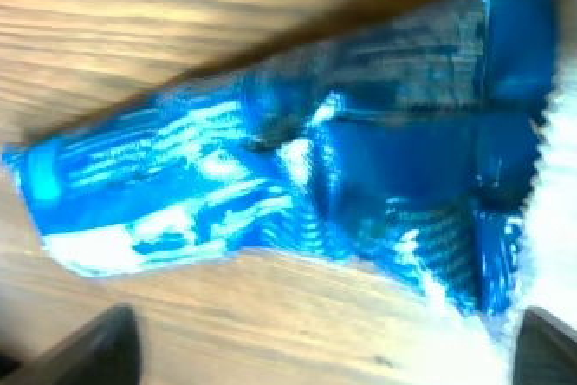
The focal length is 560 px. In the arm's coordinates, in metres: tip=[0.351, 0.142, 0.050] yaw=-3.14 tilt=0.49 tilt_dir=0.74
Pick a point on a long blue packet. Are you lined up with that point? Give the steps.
Long blue packet: at (342, 153)
Where the gripper would land: (414, 122)
Offset right in the image ≈ -0.005 m
Offset up in the image ≈ 0.024 m (as if seen from straight overhead; perspective puts the point's pixel below the landing spot)
Image right, in the arm's axes = (cos(yaw), sin(yaw)) = (cos(-3.14), sin(-3.14)) = (-1.000, -0.002)
Image up, in the arm's axes = (-sin(yaw), cos(yaw)) = (0.002, -1.000)
Move = offset right * image right + offset up * image up = -0.005 * (-1.000, -0.002) + 0.024 * (0.002, -1.000) = (0.005, -0.024) m
Goal = tip + move = (0.351, 0.142) + (0.005, -0.024) = (0.356, 0.118) m
Length of the move = sqrt(0.005^2 + (-0.024)^2) = 0.025 m
Lined up (within 0.02 m)? 0.025 >= 0.02, so no
